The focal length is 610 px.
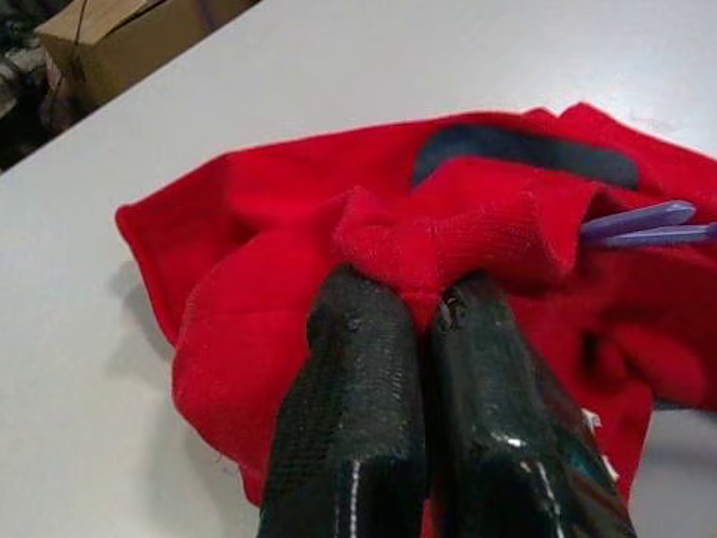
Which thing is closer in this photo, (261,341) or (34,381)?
(261,341)

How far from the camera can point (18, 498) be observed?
0.22 meters

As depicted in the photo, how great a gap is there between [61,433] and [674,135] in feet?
0.95

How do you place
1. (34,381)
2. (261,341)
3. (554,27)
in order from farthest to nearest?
(554,27), (34,381), (261,341)

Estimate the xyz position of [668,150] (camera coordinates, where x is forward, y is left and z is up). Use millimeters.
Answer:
(259, -136, 52)

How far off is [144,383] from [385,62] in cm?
25.8

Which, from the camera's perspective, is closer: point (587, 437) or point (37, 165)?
point (587, 437)

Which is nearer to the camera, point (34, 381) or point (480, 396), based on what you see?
point (480, 396)

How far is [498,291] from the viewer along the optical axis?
0.261 feet

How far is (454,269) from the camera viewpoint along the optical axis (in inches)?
3.23

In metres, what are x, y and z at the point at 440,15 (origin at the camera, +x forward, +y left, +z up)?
(0.424, -0.060, 0.183)

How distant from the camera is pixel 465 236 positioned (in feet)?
0.28

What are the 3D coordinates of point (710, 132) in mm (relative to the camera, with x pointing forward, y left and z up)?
(267, -159, 62)

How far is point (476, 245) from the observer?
8.4 centimetres

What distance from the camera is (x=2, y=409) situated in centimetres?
25.5

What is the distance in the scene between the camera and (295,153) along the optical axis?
0.23 metres

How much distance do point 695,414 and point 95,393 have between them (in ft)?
0.71

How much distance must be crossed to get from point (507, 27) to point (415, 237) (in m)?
0.35

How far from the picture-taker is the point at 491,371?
6.5 centimetres

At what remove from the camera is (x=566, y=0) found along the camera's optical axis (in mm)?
391

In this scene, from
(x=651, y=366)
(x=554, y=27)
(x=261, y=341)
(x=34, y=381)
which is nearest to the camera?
(x=261, y=341)

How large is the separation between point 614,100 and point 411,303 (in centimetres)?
27.1

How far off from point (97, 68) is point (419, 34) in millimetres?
994
